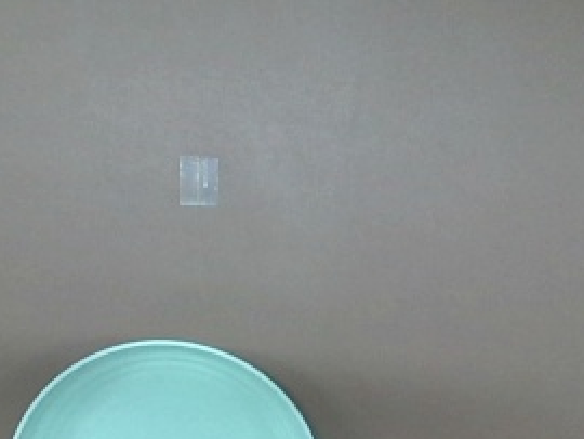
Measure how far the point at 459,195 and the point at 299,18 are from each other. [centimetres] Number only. 14.5
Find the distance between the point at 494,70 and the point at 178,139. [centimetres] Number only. 19.6
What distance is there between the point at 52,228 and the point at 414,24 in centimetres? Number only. 25.3
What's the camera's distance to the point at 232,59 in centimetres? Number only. 52.4
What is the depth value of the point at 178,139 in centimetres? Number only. 52.2
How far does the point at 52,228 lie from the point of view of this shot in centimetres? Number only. 51.7
